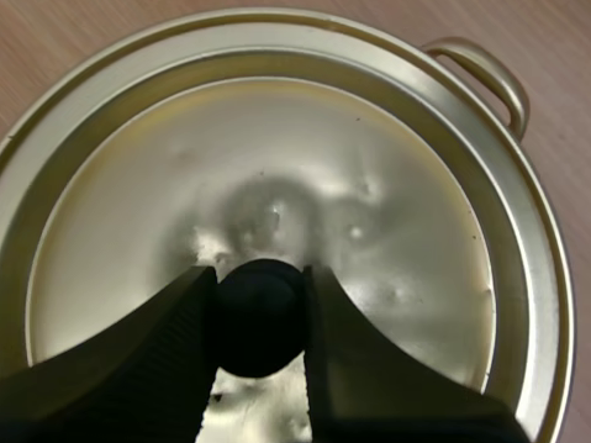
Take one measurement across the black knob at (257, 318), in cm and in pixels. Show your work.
Physical span ≈ 2.7 cm
Edges: (253, 261), (262, 376)
Span in pixels = √((262 - 253)² + (376 - 261)²) = 115 px
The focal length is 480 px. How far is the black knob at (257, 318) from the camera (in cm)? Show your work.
Distance = focal length · physical span / span in pixels = 480 · 2.7 / 115 = 11.3 cm
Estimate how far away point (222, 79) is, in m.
0.15
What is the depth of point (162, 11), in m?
0.27
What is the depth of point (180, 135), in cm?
14.5
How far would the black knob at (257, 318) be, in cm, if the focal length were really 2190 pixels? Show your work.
Distance = focal length · physical span / span in pixels = 2190 · 2.7 / 115 = 51.4 cm
